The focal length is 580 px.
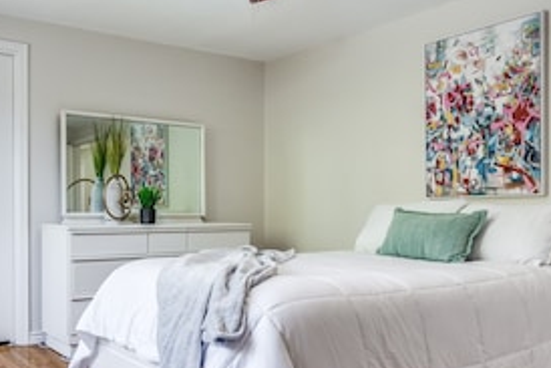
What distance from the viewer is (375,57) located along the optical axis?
173 inches

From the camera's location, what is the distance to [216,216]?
501 cm

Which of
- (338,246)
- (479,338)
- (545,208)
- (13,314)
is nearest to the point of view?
(479,338)

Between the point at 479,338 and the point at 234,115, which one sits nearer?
the point at 479,338

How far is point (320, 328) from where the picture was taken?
1.88 meters

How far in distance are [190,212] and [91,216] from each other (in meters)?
0.88

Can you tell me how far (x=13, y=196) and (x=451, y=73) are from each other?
120 inches

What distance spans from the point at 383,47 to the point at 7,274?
312 cm

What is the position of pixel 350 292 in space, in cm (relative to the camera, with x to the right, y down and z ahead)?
(25, 38, 205)

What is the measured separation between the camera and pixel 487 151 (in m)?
3.67

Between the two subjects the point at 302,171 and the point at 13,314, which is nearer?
the point at 13,314

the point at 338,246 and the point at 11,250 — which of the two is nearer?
the point at 11,250

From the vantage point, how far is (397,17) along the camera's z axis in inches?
165

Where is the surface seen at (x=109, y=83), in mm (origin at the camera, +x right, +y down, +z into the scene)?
(-1285, -763, 4405)

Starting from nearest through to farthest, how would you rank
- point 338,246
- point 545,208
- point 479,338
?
point 479,338, point 545,208, point 338,246

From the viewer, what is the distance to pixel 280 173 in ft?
17.1

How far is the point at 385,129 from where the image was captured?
4.29m

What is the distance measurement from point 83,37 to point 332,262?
271cm

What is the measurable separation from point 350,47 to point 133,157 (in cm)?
185

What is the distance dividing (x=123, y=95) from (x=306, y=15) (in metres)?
1.50

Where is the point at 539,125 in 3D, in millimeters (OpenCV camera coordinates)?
(1439, -311, 3450)

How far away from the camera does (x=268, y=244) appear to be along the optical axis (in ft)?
17.4

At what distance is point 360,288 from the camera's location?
82.4 inches
